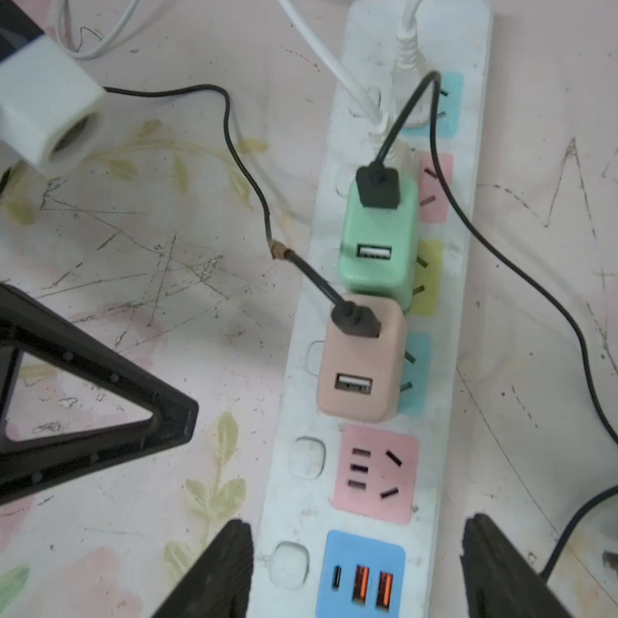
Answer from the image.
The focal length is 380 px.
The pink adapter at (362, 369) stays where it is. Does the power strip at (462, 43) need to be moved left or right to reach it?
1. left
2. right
1
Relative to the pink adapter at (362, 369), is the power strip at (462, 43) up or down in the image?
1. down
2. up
2
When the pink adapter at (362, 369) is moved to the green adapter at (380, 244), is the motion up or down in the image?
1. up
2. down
1
